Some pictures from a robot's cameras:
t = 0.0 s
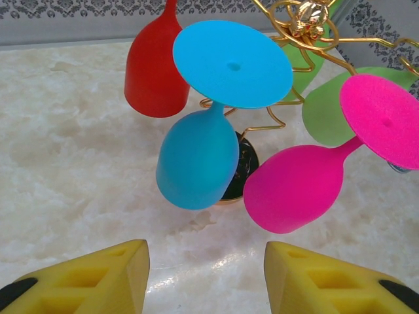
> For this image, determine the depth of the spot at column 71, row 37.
Estimated at 21.6 inches.
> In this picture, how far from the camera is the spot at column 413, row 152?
The spot at column 413, row 152 sits about 6.1 inches away.
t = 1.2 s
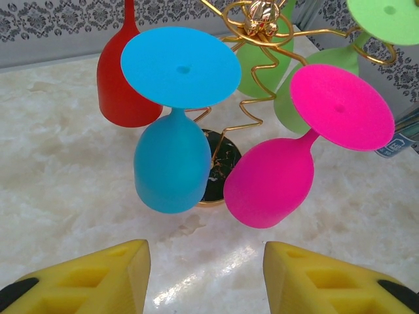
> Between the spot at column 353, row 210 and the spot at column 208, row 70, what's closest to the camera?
The spot at column 208, row 70, I think.
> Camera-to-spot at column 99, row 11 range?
Roughly 20.9 inches.
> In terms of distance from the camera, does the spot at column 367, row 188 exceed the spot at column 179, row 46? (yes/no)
yes
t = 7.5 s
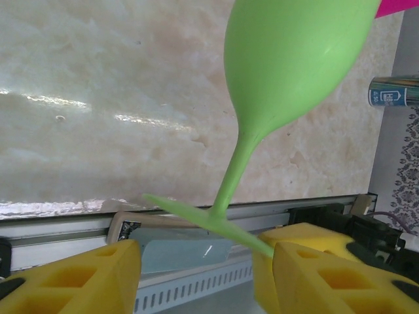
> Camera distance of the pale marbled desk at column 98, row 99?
Around 9.6 inches.
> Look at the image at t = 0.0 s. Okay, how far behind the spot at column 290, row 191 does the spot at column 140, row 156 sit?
Roughly 8.6 inches.
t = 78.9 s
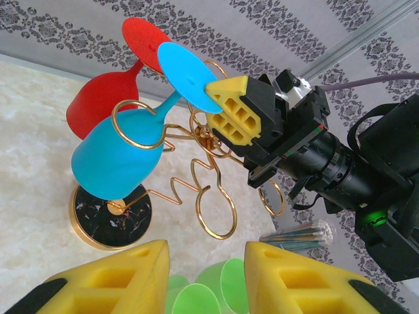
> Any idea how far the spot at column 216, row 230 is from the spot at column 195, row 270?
About 4.8 inches apart.
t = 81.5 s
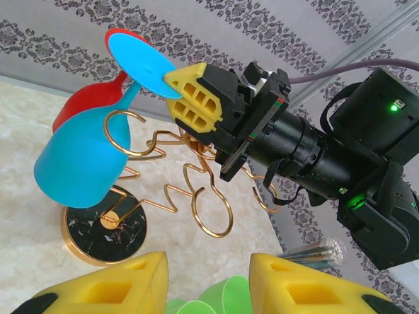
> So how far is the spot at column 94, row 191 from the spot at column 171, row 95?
Looks like 5.3 inches.
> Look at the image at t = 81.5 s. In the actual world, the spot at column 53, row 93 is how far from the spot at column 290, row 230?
My estimate is 30.2 inches.
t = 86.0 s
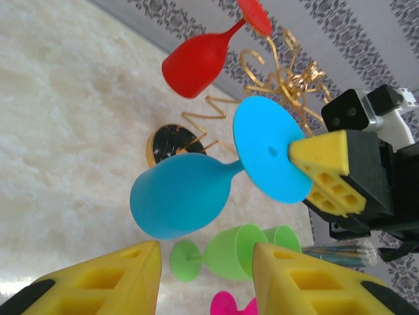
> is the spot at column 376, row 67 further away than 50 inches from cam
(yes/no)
no
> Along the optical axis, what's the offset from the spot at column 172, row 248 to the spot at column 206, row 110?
Estimated 8.8 inches.
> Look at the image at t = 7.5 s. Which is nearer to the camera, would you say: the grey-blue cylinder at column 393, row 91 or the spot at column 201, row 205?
Should be the spot at column 201, row 205.
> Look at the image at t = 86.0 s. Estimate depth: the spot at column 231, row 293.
The camera is 21.2 inches from the spot at column 231, row 293.
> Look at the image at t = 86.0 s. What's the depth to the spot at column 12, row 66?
About 16.1 inches.
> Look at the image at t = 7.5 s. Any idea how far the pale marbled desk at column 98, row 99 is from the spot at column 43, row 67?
Close to 1.9 inches.
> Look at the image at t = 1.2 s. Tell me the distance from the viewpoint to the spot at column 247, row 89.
It's roughly 15.5 inches from the lens.
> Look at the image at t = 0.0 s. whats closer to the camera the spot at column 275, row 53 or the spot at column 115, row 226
The spot at column 275, row 53 is nearer the lens.
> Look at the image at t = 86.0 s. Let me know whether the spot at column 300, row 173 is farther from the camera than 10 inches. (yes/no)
no
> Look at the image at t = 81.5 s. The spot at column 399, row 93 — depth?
Somewhere near 8.5 inches.
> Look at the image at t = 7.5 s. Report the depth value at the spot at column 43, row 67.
It's about 8.4 inches away.
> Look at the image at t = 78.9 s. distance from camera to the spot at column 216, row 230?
The depth is 25.6 inches.
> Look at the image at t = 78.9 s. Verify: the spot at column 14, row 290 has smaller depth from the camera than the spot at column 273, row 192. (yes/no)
yes
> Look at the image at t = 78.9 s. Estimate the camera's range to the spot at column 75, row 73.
23.6 inches or so.
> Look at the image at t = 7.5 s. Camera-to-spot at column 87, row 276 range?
It's 2.8 inches away.
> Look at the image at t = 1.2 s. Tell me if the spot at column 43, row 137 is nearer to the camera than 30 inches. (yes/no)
yes
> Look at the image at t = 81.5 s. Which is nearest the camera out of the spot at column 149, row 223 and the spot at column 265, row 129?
The nearer one is the spot at column 265, row 129.
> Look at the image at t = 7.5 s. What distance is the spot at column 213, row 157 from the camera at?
The camera is 13.4 inches from the spot at column 213, row 157.
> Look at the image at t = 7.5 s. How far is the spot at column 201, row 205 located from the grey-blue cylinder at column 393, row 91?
I get 19.8 inches.
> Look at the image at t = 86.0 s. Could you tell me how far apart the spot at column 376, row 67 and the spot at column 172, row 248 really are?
Estimated: 30.1 inches.
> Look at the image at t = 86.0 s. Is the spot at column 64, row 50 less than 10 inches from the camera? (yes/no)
no
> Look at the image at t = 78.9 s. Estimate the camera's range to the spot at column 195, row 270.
Close to 22.0 inches.
